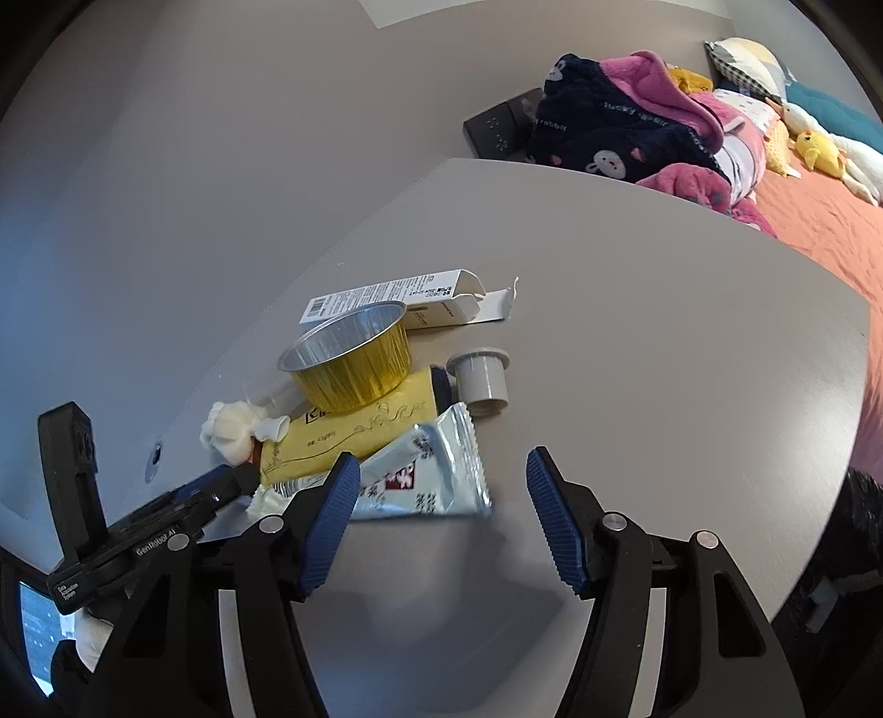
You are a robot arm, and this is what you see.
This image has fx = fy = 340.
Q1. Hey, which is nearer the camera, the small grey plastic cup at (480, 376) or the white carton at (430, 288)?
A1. The small grey plastic cup

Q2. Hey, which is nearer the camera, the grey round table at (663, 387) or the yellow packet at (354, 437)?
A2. The grey round table

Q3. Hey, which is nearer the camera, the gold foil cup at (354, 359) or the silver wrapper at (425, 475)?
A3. The silver wrapper

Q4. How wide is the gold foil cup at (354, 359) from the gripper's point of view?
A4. ~6.9 centimetres

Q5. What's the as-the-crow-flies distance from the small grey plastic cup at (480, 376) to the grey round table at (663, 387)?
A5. ~8.9 centimetres

